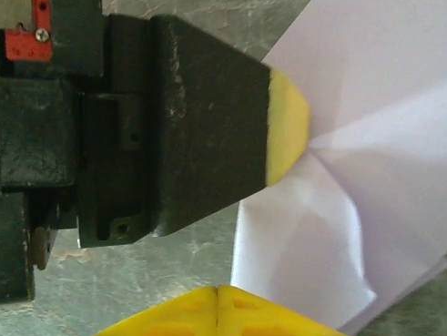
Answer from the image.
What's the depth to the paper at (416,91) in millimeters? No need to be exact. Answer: Approximately 126 millimeters
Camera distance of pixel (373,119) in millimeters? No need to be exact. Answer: Approximately 131 millimeters
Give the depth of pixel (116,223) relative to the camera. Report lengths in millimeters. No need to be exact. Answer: Approximately 98 millimeters
